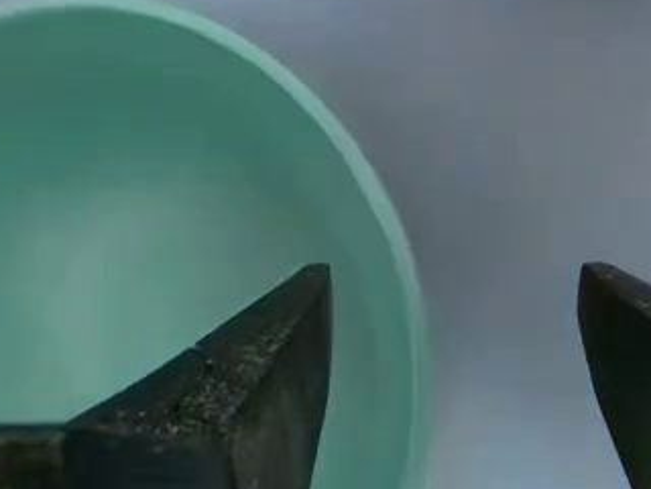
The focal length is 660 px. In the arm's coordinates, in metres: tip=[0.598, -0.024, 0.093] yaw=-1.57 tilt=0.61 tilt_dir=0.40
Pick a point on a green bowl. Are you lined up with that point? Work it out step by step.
Green bowl: pixel (45, 233)
Going straight down, the gripper lands at: (500, 301)
Gap right in the image ~ -0.116 m
Gap up in the image ~ 0.018 m
Image right, in the arm's axes = (cos(yaw), sin(yaw)) = (cos(-1.57), sin(-1.57)) = (0.001, -1.000)
Image up, in the arm's axes = (-sin(yaw), cos(yaw)) = (1.000, 0.001)
Move = gap right * image right + gap up * image up = -0.116 * (0.001, -1.000) + 0.018 * (1.000, 0.001) = (0.018, 0.116) m
Target = tip + move = (0.598, -0.024) + (0.018, 0.116) = (0.616, 0.092) m
Length of the move = sqrt(0.018**2 + 0.116**2) = 0.117 m
Lined up (within 0.02 m)? 0.117 >= 0.02, so no
